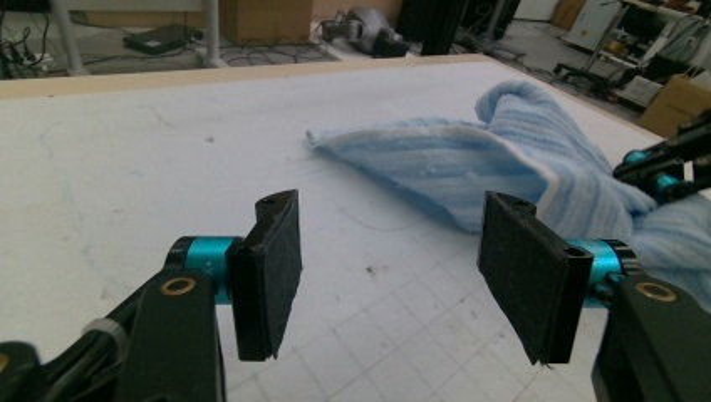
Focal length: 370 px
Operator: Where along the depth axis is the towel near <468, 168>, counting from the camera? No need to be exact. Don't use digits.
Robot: Twenty-three centimetres
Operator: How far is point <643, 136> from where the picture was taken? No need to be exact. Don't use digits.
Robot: Forty-eight centimetres
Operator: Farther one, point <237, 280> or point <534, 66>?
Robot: Point <534, 66>
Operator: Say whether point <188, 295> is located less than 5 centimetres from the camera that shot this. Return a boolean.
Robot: False
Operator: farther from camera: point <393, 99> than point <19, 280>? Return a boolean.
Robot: True
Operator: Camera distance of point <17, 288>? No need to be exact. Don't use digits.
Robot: Fifteen centimetres
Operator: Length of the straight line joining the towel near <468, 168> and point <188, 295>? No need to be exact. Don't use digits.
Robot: Twenty centimetres
